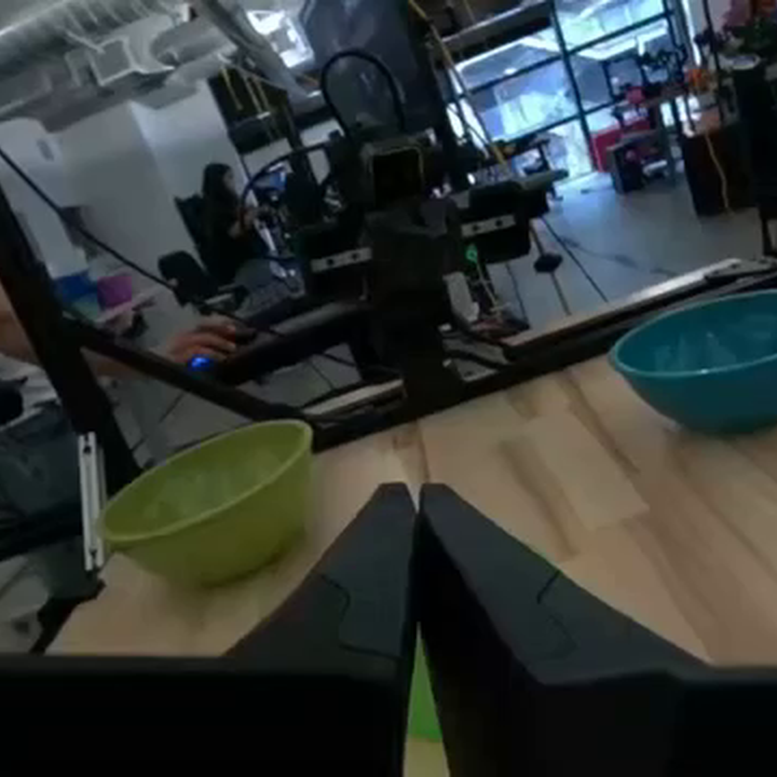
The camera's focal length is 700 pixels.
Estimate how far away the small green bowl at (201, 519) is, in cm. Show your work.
True size ≈ 15.5 cm
Edge pixels: (129, 556), (312, 464)
Apparent size = √((312 - 129)² + (556 - 464)²) = 205 px
Depth = focal length × true size / apparent size = 700 × 15.5 / 205 = 52.9 cm
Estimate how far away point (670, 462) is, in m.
0.47
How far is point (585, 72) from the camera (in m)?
4.75
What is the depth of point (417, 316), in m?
0.72
